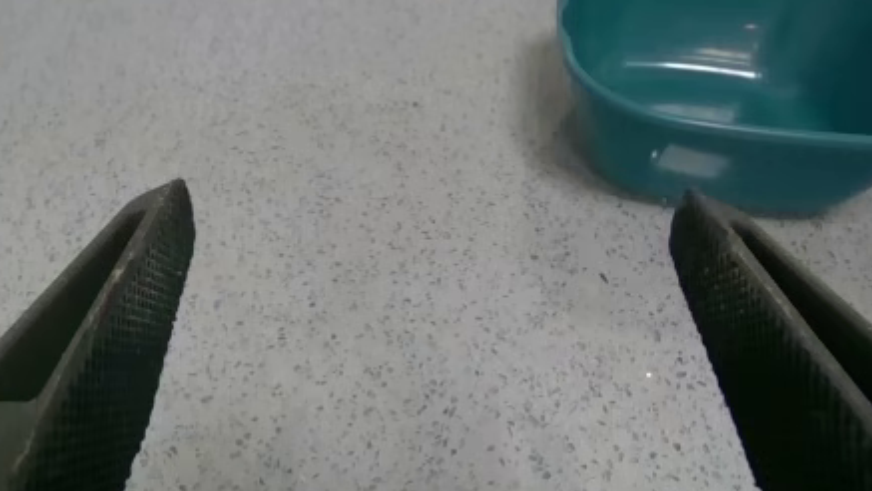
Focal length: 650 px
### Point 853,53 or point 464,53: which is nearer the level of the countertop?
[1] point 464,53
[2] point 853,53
1

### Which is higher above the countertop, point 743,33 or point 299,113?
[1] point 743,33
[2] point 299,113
1

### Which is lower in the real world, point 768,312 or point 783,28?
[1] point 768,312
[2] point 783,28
2

